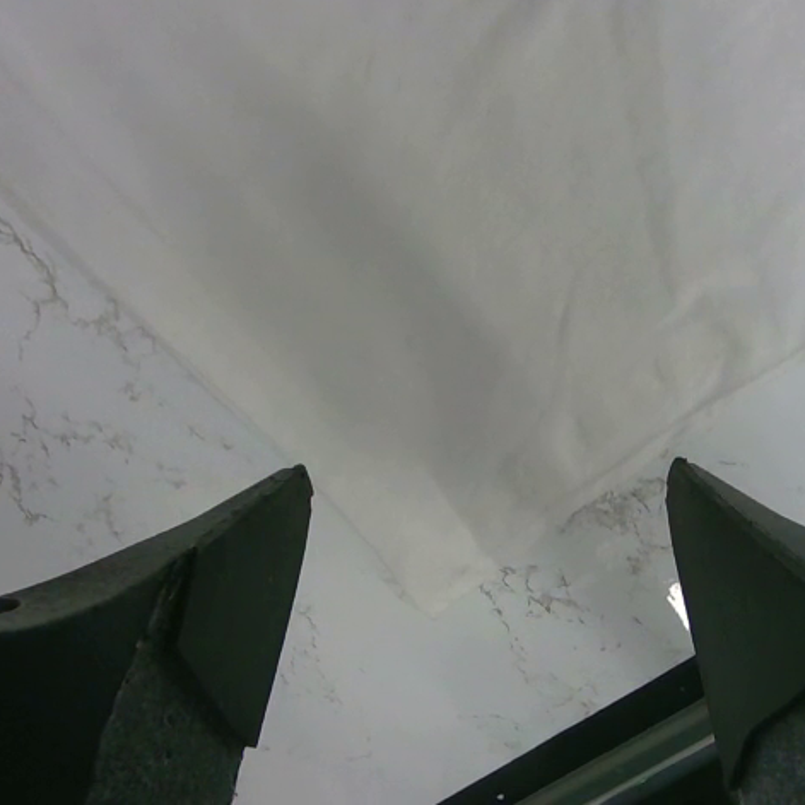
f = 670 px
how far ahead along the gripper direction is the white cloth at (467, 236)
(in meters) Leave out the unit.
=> 0.088
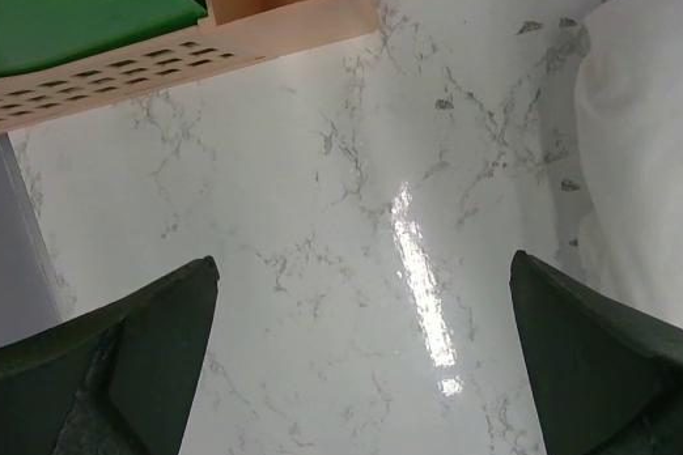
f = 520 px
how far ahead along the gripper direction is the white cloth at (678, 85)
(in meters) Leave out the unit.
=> 0.105
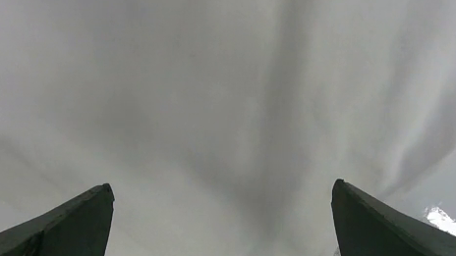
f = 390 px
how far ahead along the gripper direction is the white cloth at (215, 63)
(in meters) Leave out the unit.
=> 0.054
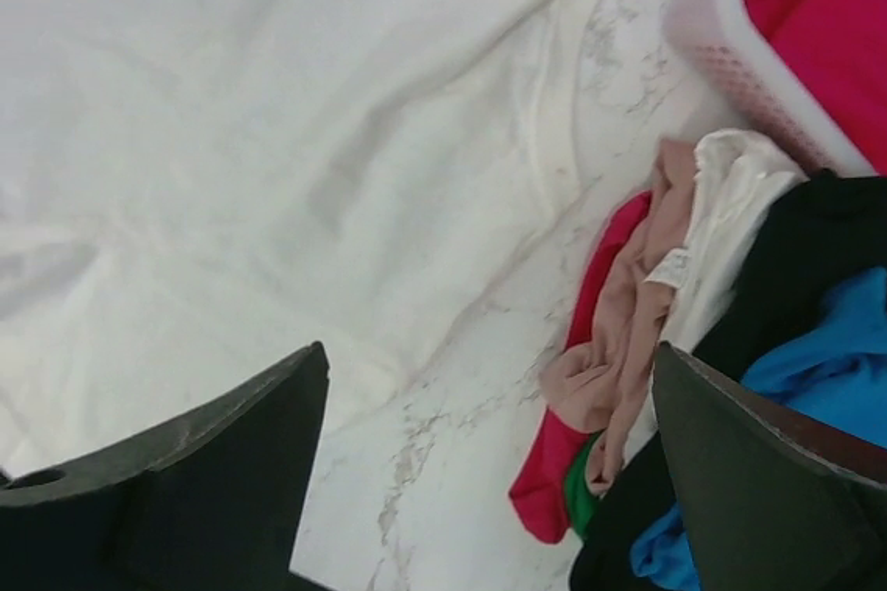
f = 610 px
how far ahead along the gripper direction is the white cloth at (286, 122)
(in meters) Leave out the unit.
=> 0.193
